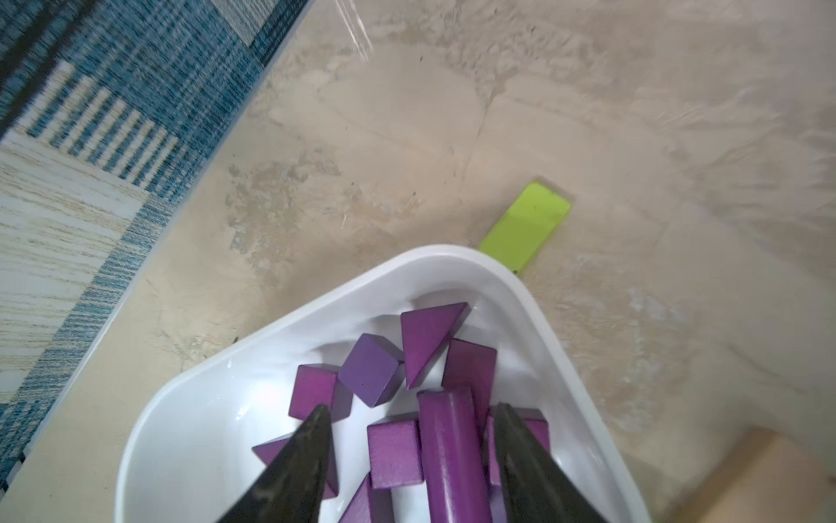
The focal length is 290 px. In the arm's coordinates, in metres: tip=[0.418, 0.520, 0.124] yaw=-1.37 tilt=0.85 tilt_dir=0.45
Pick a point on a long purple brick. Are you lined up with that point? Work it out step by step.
Long purple brick: at (453, 448)
Where the gripper would land if it went straight down: (450, 407)
Error right in the image ~ 0.000 m
Error up in the image ~ -0.018 m
Image right, in the arm's axes = (cos(yaw), sin(yaw)) = (cos(-1.37), sin(-1.37)) = (0.199, -0.980)
Image up, in the arm's axes = (-sin(yaw), cos(yaw)) = (0.980, 0.199)
Move = error right * image right + error up * image up = 0.000 * (0.199, -0.980) + (-0.018) * (0.980, 0.199) = (-0.018, -0.004) m
New position = tip + move = (0.418, 0.520) + (-0.018, -0.004) = (0.400, 0.516) m
Length of the move = sqrt((-0.018)**2 + (-0.004)**2) = 0.018 m
Lined up (within 0.02 m)? 0.018 < 0.02, so yes
